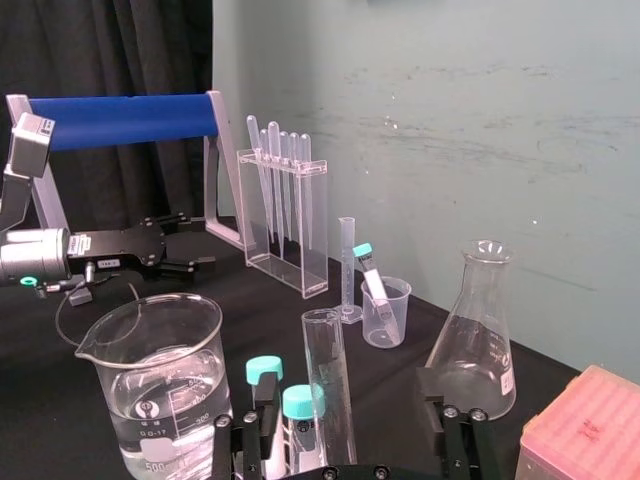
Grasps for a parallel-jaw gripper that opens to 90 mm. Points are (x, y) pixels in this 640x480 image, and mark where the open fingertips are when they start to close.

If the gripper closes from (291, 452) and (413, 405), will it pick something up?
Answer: No

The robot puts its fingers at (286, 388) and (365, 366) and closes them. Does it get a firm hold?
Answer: Yes

